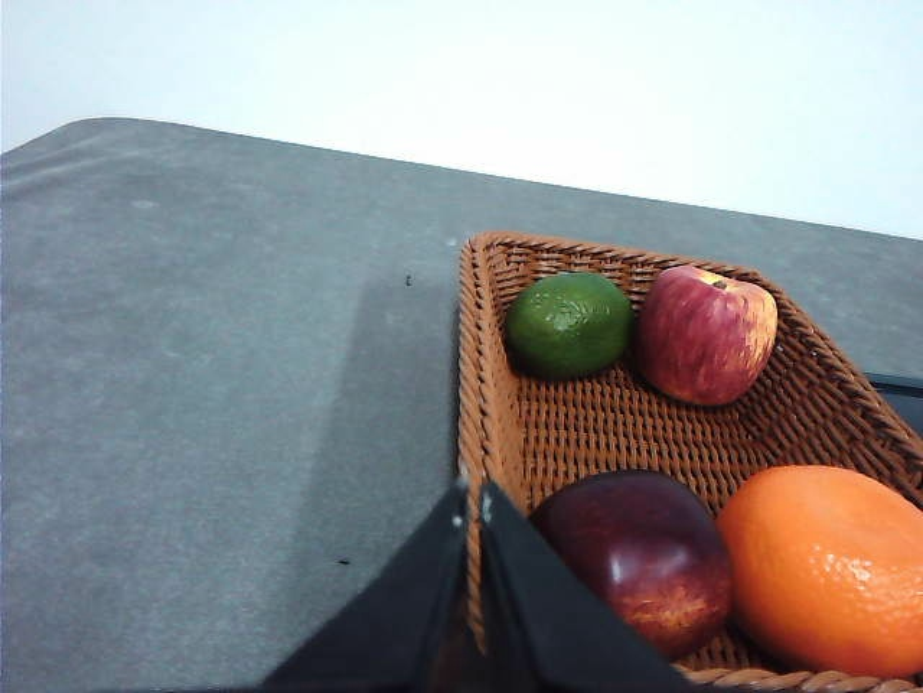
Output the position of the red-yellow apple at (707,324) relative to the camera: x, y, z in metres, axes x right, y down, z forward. (0.115, -0.011, 0.332)
